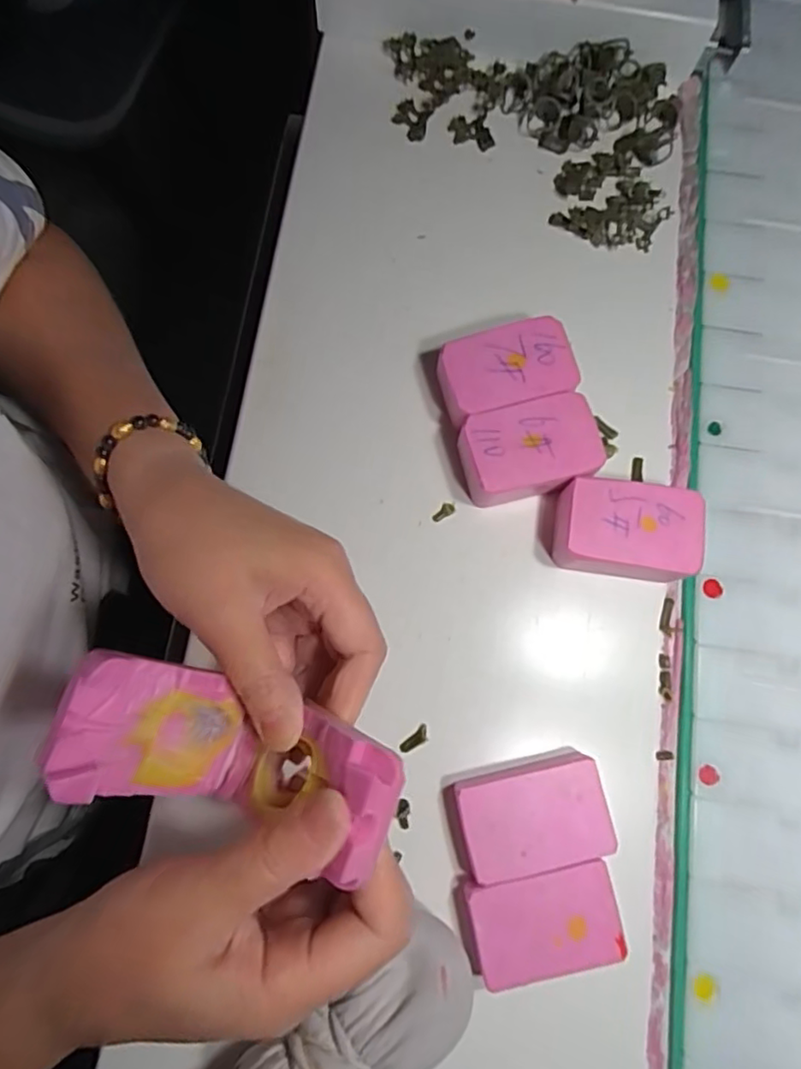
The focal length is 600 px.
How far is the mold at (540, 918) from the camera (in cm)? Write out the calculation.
Opposite edges: (463, 938), (616, 902)
Actual span: about 7.5 cm
Span in pixels = sqrt((616 - 463)^2 + (938 - 902)^2) = 157 px
Depth = focal length * actual span / span in pixels = 600 * 7.5 / 157 = 28.7 cm
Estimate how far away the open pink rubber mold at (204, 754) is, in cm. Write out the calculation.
Opposite edges: (57, 713), (393, 815)
Actual span: about 12.5 cm
Span in pixels = sqrt((393 - 57)^2 + (815 - 713)^2) = 351 px
Depth = focal length * actual span / span in pixels = 600 * 12.5 / 351 = 21.4 cm
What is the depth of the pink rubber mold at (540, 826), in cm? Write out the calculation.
Opposite edges: (452, 838), (605, 798)
Actual span: about 7.9 cm
Span in pixels = sqrt((605 - 452)^2 + (838 - 798)^2) = 158 px
Depth = focal length * actual span / span in pixels = 600 * 7.9 / 158 = 30.0 cm
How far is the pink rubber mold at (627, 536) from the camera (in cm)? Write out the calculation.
Opposite edges: (554, 520), (704, 539)
Actual span: about 8.2 cm
Span in pixels = sqrt((704 - 554)^2 + (539 - 520)^2) = 151 px
Depth = focal length * actual span / span in pixels = 600 * 8.2 / 151 = 32.6 cm
